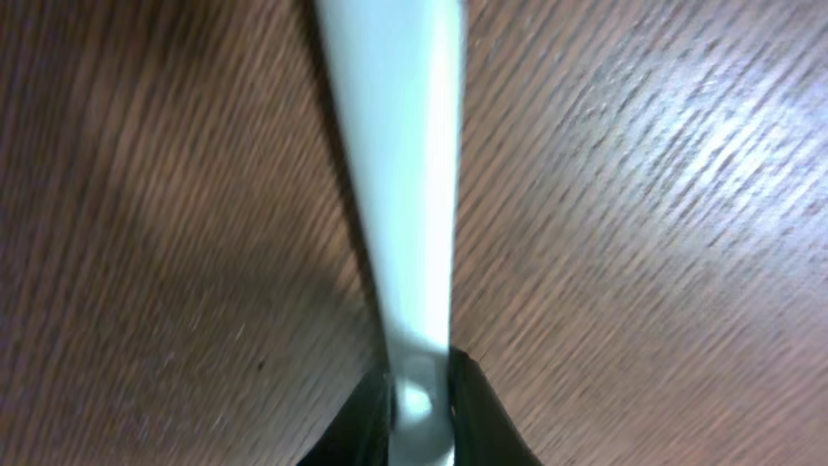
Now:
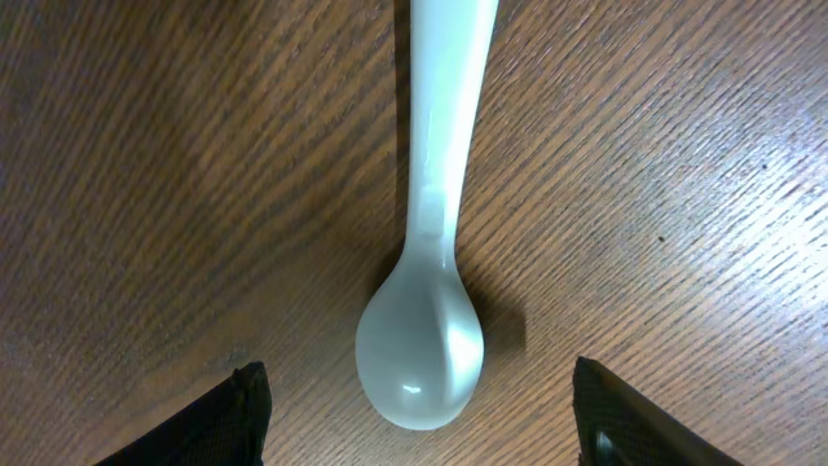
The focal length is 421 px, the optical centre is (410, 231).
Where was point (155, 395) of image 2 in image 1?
out of view
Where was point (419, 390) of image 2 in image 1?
out of view
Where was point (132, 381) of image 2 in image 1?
out of view
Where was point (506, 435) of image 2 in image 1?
out of view
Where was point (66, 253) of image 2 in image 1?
out of view
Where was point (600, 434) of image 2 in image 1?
on the gripper
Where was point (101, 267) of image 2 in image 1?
out of view
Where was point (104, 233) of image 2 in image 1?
out of view
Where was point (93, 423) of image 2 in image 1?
out of view
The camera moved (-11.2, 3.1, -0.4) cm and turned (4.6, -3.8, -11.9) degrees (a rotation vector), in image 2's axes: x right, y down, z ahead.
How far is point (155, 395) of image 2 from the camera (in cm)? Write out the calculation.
Match in image 1: out of view, so can't triangulate
Depth ~ 13.5 cm
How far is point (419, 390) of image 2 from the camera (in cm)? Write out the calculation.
Match in image 1: out of view, so can't triangulate
Depth ~ 10.8 cm
